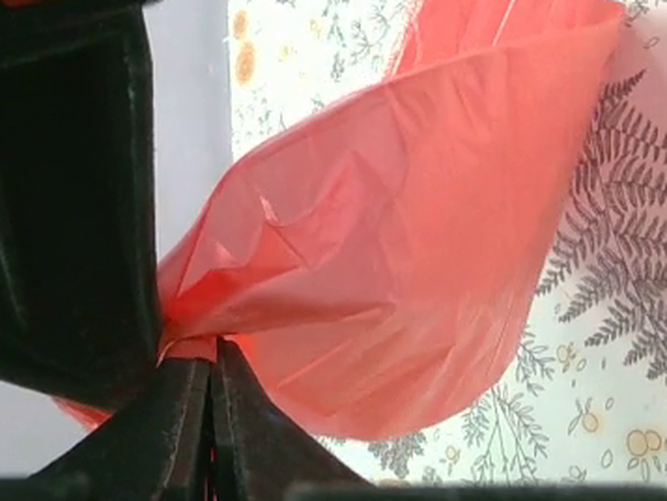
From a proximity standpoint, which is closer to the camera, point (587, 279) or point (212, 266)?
point (212, 266)

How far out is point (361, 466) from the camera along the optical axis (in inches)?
19.93

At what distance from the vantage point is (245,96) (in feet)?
2.155

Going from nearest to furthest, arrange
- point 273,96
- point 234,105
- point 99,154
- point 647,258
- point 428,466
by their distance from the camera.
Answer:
point 99,154 < point 647,258 < point 428,466 < point 273,96 < point 234,105

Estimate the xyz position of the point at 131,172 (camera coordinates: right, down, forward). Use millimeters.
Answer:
(-30, -12, 108)

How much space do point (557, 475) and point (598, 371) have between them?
0.058 m

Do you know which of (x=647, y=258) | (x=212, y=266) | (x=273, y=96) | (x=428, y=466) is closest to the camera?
(x=212, y=266)

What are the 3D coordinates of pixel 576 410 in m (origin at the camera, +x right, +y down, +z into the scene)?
(0.115, 0.077, 0.371)

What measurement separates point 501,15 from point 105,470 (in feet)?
1.263

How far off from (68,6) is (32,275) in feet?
0.155

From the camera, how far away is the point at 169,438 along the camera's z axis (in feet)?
0.287

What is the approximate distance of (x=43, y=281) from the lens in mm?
111

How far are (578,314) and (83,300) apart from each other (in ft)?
0.983

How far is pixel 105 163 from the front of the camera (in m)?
0.107

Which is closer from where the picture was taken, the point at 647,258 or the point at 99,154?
the point at 99,154

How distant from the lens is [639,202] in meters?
0.348

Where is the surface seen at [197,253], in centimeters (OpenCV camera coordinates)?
(-2.7, 0.1, 14.1)

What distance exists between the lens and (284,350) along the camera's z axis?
0.514 ft

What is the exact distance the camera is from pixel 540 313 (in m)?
0.391

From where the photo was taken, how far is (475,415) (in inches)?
16.64

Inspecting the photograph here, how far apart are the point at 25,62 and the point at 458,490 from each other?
0.080 meters

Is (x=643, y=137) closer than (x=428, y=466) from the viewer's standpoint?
Yes
